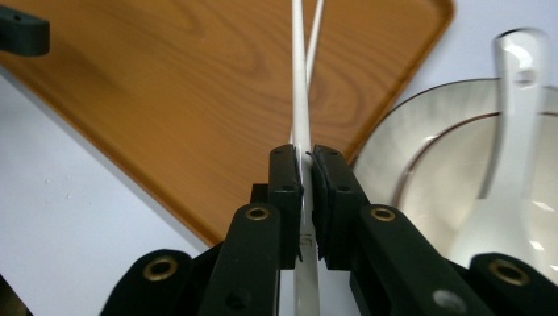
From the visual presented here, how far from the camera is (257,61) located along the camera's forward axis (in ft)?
0.734

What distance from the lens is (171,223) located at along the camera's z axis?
18.3 cm

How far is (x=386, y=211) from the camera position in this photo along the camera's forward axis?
0.072m

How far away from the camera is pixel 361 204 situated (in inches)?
2.96

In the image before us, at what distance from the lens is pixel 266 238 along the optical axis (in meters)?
0.063

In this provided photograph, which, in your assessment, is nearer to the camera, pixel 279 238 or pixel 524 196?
pixel 279 238

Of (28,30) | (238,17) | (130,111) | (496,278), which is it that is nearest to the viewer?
(496,278)

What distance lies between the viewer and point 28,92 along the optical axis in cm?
22.8

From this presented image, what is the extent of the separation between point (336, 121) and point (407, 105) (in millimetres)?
47

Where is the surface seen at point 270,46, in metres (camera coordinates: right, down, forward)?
(-0.006, -0.090, 0.228)

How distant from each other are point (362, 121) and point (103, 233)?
187 millimetres

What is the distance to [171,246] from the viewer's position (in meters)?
0.178

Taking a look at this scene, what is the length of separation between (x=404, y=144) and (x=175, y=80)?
6.78 inches

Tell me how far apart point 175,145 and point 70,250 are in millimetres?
93

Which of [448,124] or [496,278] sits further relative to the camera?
[448,124]

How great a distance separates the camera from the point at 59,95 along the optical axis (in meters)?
0.224

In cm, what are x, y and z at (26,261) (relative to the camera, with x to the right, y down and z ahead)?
(-15.9, 6.5, 18.0)
